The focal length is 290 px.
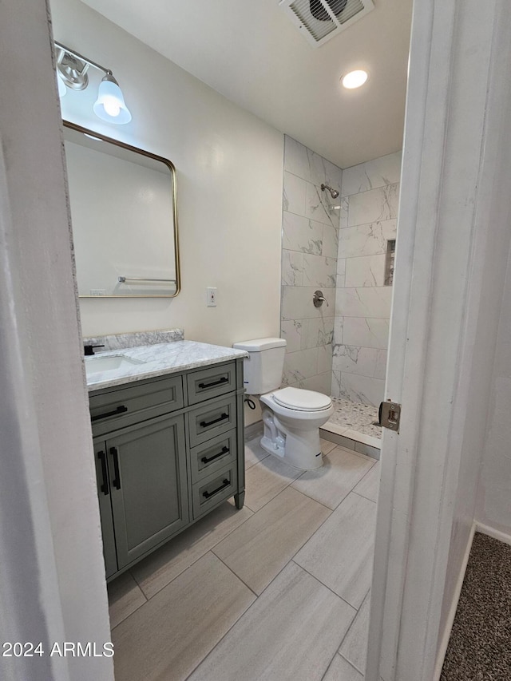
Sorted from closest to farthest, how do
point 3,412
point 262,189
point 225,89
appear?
point 3,412 < point 225,89 < point 262,189

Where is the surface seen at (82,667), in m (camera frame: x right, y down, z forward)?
(-0.21, 0.39, 0.34)

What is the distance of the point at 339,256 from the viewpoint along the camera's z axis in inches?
116

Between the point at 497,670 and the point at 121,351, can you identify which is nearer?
the point at 497,670

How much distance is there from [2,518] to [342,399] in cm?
307

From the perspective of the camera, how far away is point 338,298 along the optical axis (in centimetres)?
301

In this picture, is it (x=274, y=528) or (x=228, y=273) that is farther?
(x=228, y=273)

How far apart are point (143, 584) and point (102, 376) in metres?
0.90

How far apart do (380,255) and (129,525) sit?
2743 millimetres

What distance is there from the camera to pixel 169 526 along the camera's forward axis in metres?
1.24

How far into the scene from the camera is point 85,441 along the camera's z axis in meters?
0.33

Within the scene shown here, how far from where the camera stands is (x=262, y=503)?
1.64 metres

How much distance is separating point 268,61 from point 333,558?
2520 mm

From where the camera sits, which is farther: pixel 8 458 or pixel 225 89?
pixel 225 89

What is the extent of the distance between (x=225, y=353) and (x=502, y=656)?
143cm

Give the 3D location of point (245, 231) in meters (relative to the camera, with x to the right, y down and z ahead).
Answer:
(-0.07, -0.78, 2.05)

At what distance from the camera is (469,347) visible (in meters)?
0.61

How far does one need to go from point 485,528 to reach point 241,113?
2.82 meters

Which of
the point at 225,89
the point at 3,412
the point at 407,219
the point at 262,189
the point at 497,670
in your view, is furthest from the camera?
the point at 262,189

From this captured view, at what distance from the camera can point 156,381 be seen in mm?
1123

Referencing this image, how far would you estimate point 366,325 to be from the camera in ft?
9.30

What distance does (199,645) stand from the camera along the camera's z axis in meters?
0.98

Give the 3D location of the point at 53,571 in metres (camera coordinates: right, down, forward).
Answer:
(-0.21, 0.24, 0.30)
